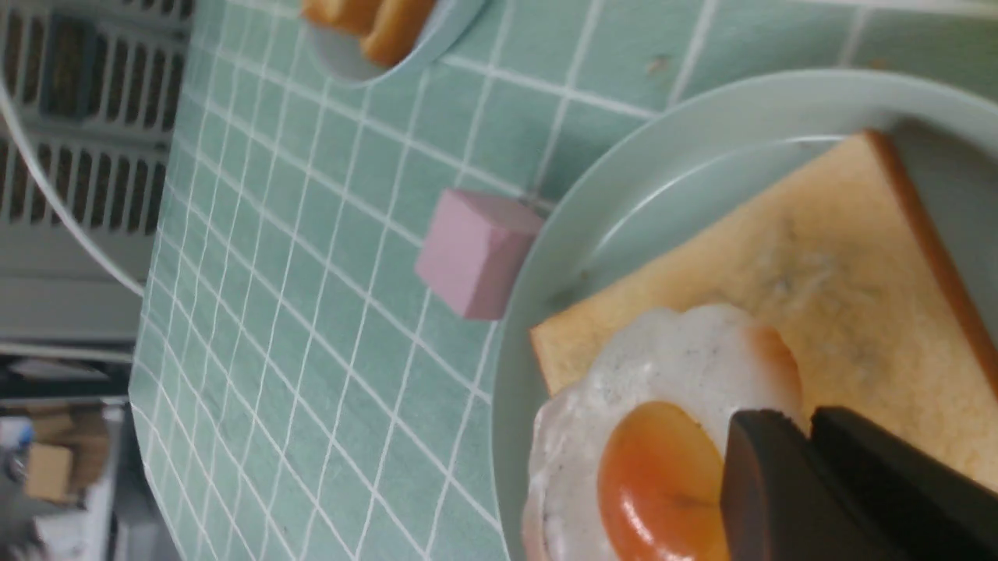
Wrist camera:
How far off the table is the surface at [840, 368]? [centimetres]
It's 2.2 cm up.

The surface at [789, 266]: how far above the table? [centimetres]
Its height is 2.1 cm.

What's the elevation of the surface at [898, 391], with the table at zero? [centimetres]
Its height is 2.1 cm.

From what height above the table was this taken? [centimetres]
The camera is at 17.7 cm.

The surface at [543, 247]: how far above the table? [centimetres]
Its height is 1.7 cm.

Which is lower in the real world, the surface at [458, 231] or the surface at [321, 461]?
The surface at [321, 461] is lower.

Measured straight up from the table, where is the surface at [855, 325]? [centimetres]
It's 2.1 cm up.

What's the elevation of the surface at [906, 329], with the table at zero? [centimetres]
It's 2.1 cm up.

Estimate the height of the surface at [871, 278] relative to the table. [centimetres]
It's 2.1 cm up.

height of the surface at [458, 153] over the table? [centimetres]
Its height is 0.0 cm.

